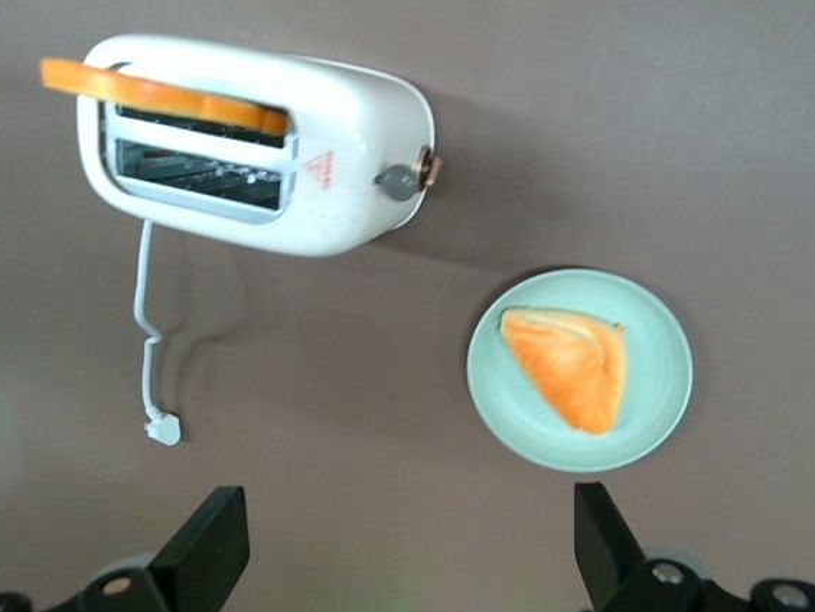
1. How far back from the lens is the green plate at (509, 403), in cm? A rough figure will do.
54
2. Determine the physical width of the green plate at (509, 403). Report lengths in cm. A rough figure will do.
20
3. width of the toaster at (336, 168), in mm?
127
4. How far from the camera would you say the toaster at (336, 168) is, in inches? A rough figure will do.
14
